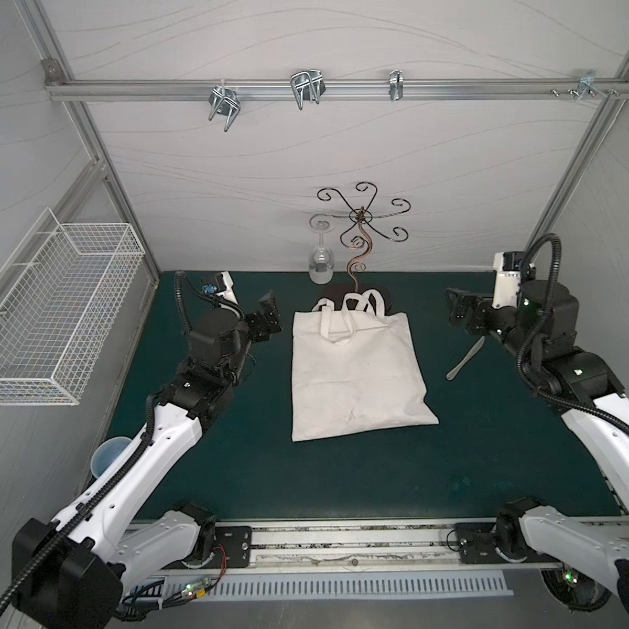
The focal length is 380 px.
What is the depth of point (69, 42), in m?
0.783
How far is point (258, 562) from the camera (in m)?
0.733
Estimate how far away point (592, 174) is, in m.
0.964
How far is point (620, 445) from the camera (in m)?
0.436
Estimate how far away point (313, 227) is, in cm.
87.9
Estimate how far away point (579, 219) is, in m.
0.999
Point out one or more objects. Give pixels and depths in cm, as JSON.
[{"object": "white wire basket", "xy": [39, 333], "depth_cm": 69.7}, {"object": "aluminium top rail", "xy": [56, 88], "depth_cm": 78.1}]
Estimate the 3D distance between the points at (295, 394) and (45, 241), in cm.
60.9
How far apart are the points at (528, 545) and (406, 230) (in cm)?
64.2
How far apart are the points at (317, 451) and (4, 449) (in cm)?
58.5
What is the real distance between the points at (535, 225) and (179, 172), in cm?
102.5
